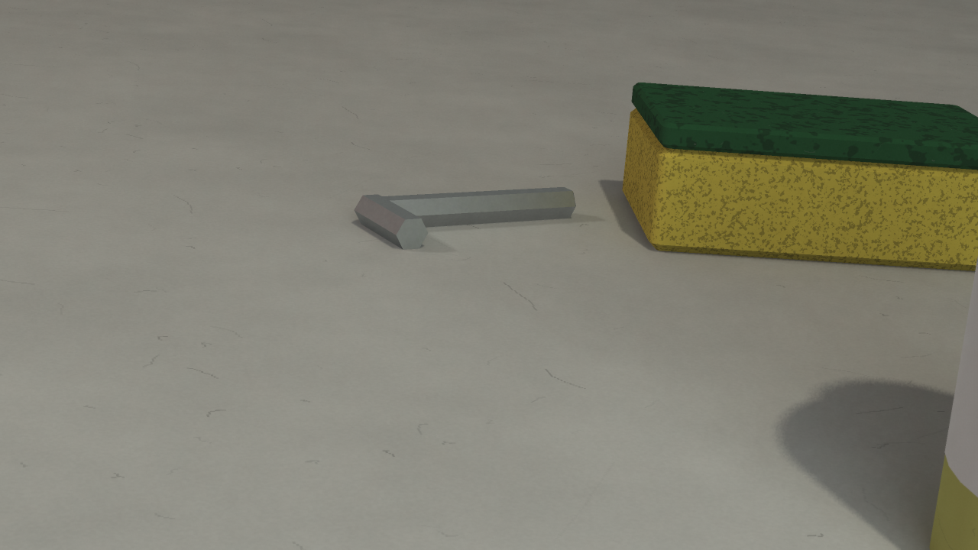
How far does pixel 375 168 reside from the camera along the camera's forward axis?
0.449 meters

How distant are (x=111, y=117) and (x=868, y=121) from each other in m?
0.223

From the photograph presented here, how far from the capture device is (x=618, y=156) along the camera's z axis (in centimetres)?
48.9

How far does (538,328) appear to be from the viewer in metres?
0.324

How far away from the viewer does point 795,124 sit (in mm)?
391

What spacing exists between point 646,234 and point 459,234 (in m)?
0.045

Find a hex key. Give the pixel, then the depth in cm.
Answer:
[458,211], 39.4 cm

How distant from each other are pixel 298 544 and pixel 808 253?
198 millimetres

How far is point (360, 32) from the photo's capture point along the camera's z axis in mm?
695

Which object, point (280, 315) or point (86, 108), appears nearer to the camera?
point (280, 315)

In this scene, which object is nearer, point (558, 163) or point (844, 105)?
point (844, 105)

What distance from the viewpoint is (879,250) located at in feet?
1.276

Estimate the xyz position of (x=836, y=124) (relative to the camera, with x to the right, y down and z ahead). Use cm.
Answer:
(8.4, -3.6, 39.5)

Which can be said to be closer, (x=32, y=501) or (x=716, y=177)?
(x=32, y=501)

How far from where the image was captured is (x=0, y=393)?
26.9 cm

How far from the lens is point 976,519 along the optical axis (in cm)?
22.0

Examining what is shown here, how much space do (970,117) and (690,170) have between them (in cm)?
8.8

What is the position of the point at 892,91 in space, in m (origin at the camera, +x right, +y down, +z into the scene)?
(0.162, -0.074, 0.655)
